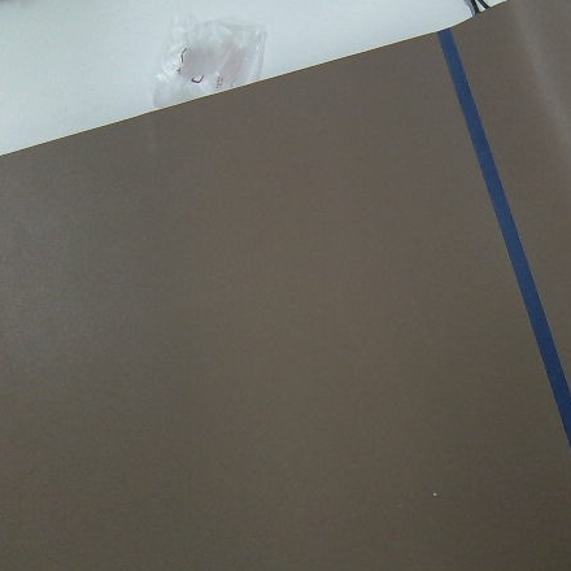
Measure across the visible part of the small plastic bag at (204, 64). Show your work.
Physical size ≈ 10.3 cm
Edges: (161, 63), (261, 66)
Apparent size = √((261 - 161)² + (66 - 63)²) = 100 px
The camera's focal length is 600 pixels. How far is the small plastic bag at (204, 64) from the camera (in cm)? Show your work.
Distance = focal length × physical size / apparent size = 600 × 10.3 / 100 = 61.8 cm
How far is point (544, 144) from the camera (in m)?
0.417
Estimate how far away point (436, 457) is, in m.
0.377
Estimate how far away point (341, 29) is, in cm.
58.1
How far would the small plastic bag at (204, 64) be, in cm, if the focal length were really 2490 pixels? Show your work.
Distance = focal length × physical size / apparent size = 2490 × 10.3 / 100 = 256.5 cm
